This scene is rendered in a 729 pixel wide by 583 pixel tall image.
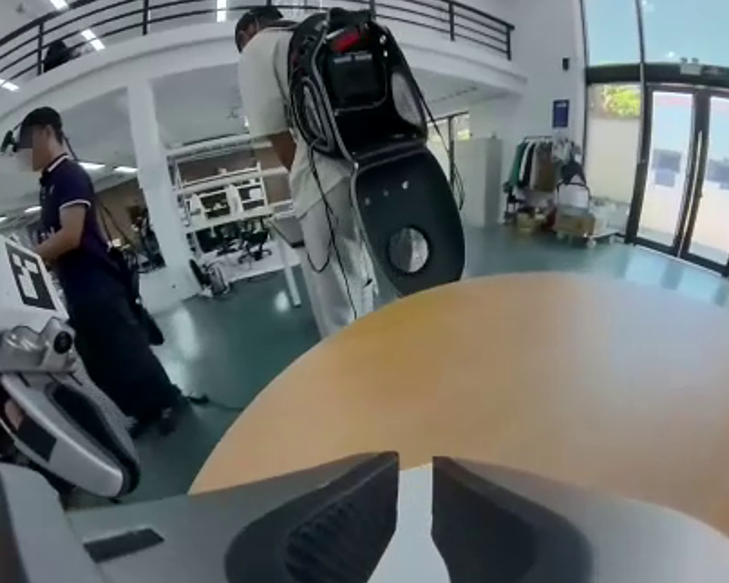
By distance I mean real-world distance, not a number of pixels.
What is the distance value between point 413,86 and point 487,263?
7.918 ft

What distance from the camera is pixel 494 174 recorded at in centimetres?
429.9

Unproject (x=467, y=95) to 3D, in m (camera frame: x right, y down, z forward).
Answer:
(1.811, -3.853, 4.463)

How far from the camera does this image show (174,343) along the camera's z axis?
2053 mm

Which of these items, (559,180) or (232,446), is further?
(559,180)

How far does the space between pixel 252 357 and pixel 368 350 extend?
1627mm

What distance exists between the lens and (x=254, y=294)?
269.1 centimetres

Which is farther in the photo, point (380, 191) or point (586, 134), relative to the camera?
point (586, 134)

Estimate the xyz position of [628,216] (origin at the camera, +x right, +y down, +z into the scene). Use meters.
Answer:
(3.626, -1.199, 2.710)

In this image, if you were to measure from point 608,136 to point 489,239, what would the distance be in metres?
2.389

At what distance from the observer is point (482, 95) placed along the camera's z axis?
4.174 m

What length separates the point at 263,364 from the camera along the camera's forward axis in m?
1.672

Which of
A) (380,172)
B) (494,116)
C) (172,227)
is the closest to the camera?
(380,172)

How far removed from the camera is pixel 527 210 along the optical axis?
12.842 feet

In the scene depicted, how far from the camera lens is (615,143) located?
2.603 meters

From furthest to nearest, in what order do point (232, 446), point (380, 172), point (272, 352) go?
point (272, 352) > point (380, 172) > point (232, 446)

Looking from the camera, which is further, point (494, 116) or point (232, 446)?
point (494, 116)

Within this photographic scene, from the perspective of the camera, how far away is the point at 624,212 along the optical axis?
2.739 m

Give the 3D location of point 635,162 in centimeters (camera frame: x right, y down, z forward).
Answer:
(351.4, -191.1, 242.1)

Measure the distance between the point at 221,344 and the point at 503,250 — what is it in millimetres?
3076

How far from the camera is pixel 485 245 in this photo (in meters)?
3.312

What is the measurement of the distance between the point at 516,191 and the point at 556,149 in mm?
969

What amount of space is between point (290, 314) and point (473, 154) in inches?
170.59
